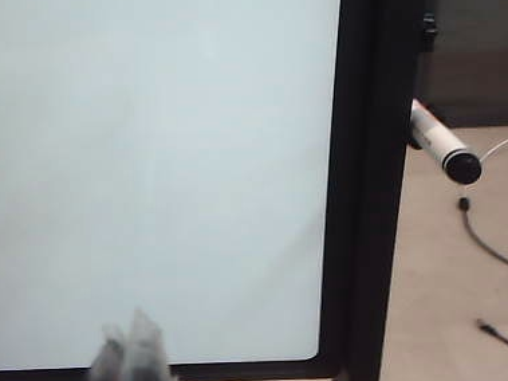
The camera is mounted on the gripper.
Determine how far the end effector tips are from the whiteboard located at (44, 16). [centimetres] Leave out the unit.
22.7
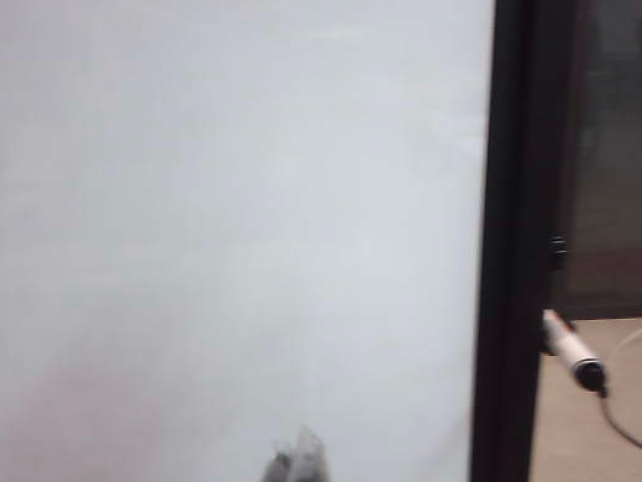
Determine how far the end effector tips are from the whiteboard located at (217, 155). [centimetres] Leave out the unit.
23.0
